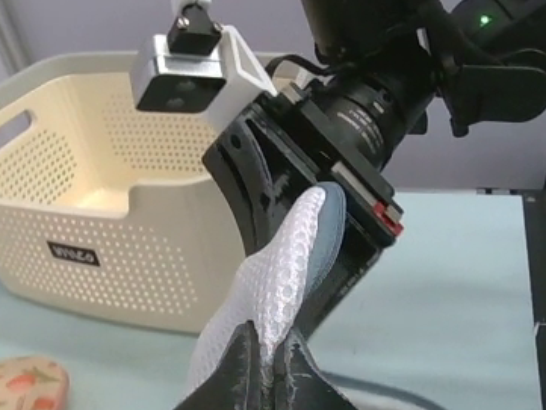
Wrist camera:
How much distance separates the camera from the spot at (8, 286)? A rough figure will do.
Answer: 68 cm
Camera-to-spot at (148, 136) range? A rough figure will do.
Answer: 79 cm
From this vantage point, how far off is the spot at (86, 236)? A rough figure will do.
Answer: 54 cm
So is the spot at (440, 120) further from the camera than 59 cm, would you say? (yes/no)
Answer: yes
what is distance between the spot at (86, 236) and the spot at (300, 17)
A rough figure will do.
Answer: 38 cm
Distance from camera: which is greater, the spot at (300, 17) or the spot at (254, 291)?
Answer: the spot at (300, 17)
